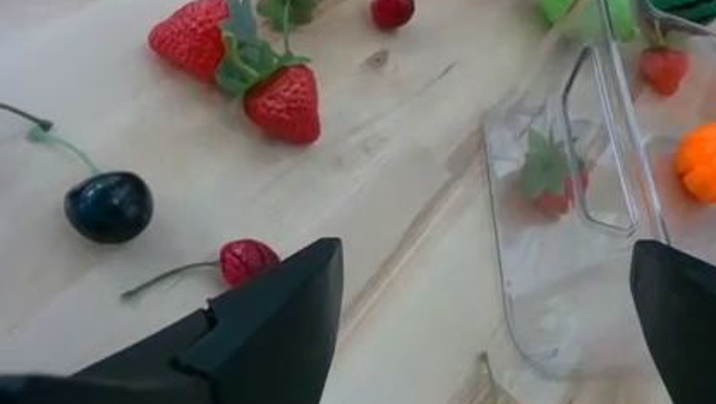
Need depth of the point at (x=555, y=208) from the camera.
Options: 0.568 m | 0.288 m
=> 0.288 m
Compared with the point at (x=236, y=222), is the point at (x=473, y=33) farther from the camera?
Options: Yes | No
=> Yes
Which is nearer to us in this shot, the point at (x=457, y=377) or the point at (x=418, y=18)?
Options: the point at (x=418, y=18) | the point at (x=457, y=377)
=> the point at (x=457, y=377)
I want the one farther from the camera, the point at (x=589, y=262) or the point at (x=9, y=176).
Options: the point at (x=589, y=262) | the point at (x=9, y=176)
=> the point at (x=589, y=262)
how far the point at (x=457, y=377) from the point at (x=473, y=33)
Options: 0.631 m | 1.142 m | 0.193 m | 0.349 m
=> 0.193 m
